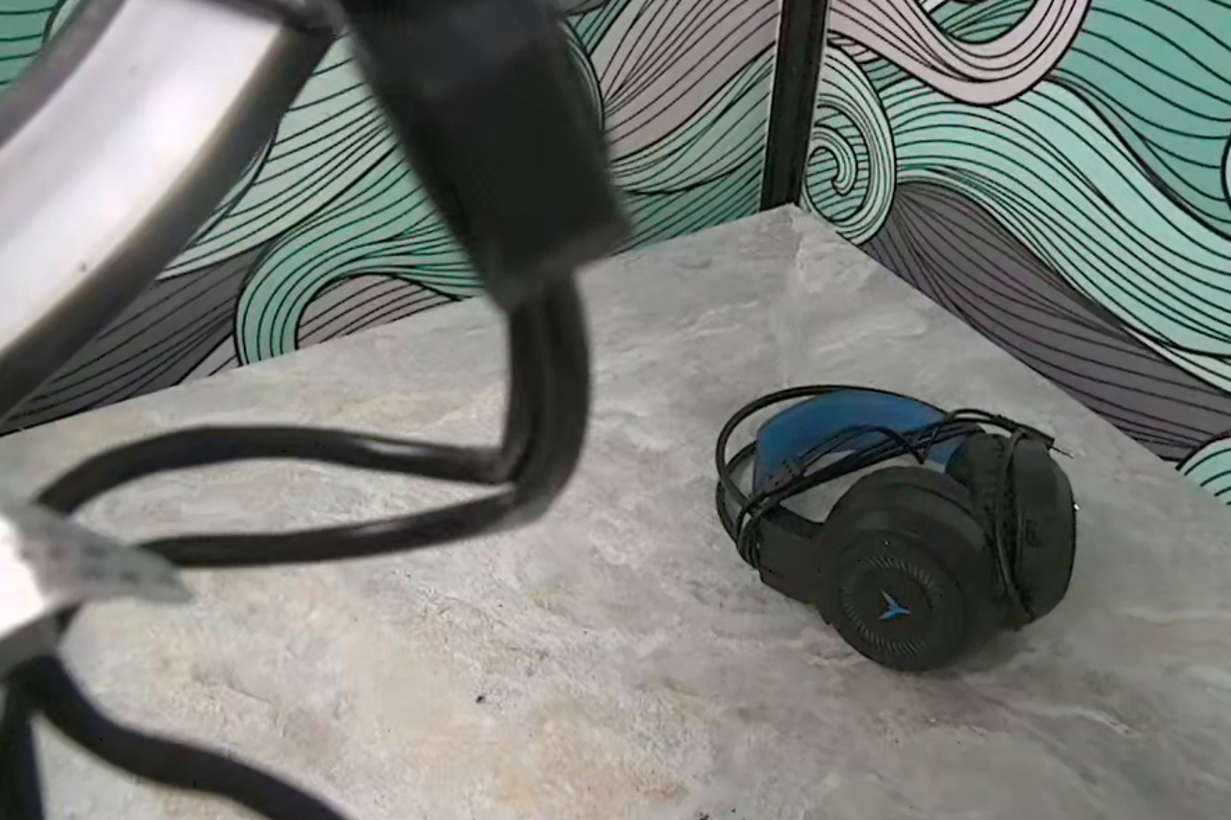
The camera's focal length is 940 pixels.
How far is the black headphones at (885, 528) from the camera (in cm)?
49.6
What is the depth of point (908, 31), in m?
0.778
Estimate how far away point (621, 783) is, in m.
0.468
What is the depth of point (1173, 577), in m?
0.576
